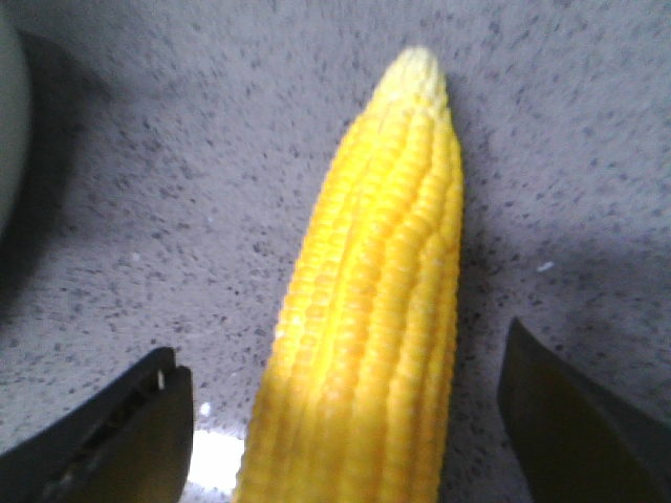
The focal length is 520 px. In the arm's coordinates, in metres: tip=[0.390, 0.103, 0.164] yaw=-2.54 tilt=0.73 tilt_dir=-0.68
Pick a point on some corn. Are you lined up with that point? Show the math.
Corn: pixel (377, 294)
Spot straight below the gripper: (353, 383)
Gap right in the picture ≈ 0.006 m
Gap up in the picture ≈ 0.021 m
Picture right, in the arm's axes = (cos(yaw), sin(yaw)) = (cos(-2.54), sin(-2.54)) = (-0.824, -0.566)
Picture up, in the arm's axes = (-sin(yaw), cos(yaw)) = (0.566, -0.824)
Move = gap right × picture right + gap up × picture up = 0.006 × (-0.824, -0.566) + 0.021 × (0.566, -0.824) = (0.007, -0.021) m
New position = tip + move = (0.390, 0.103) + (0.007, -0.021) = (0.397, 0.082) m
Distance to move = √(0.007² + (-0.021)²) = 0.022 m
Lined up (within 0.02 m)? 0.022 ≥ 0.02, so no
